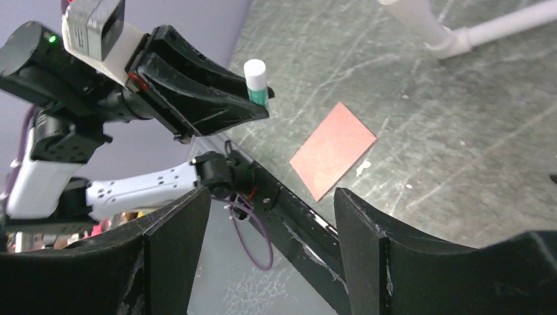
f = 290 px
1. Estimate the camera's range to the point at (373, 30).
Roughly 50.6 centimeters from the viewpoint.
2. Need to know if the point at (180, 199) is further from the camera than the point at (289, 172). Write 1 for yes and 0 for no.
0
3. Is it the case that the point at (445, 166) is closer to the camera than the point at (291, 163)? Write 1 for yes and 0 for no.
1
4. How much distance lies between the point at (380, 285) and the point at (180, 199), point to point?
About 8.5 centimeters, straight-line.
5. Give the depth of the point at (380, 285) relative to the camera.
Depth: 7.9 centimeters.
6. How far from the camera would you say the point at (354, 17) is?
Depth: 53.6 centimeters.
